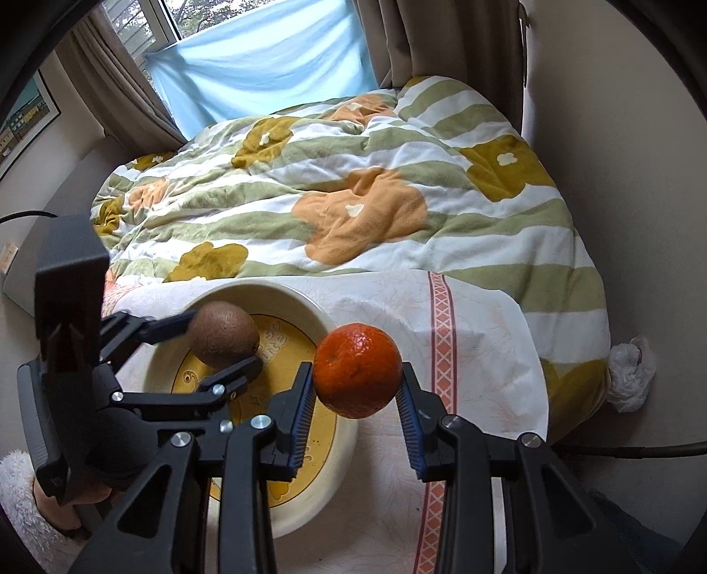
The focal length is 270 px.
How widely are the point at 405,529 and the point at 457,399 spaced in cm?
9.7

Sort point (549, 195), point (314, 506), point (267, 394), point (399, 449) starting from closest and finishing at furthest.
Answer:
point (314, 506), point (399, 449), point (267, 394), point (549, 195)

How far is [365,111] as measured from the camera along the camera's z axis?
0.724m

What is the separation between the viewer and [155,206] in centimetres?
75.8

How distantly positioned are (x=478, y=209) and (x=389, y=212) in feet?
0.563

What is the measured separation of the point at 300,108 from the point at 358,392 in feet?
3.734

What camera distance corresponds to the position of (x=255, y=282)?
203 mm

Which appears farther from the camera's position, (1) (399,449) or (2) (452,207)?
(2) (452,207)

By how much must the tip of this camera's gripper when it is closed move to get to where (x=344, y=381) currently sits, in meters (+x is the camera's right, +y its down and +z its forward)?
(-0.004, -0.008, -0.034)

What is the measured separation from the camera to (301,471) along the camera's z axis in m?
0.154

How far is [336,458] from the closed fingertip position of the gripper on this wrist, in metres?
0.054

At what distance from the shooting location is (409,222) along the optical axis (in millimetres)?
469

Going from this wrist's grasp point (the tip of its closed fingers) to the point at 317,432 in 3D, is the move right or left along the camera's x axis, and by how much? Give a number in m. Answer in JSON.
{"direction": "left", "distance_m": 0.025}

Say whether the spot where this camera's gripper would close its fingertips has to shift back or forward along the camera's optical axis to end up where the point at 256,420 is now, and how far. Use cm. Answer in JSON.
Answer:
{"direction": "back", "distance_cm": 5.3}

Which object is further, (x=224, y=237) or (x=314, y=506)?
(x=224, y=237)

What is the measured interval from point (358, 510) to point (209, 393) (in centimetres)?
12.1

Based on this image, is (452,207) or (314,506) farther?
(452,207)

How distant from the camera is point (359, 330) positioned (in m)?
0.106

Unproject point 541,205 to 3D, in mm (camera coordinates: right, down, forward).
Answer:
(336, -173, 377)

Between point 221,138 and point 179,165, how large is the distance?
23.6 centimetres

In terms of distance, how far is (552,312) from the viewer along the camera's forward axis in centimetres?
31.6

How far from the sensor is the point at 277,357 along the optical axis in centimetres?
19.9

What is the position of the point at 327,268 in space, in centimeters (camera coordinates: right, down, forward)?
(-4.6, -6.0, 47.7)

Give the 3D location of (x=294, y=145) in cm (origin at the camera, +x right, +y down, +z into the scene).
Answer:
(-15.6, -40.8, 61.2)

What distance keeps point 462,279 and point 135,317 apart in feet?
1.345

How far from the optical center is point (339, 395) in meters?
0.096

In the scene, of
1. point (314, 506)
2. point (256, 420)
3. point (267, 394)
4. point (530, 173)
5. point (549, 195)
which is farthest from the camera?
point (530, 173)
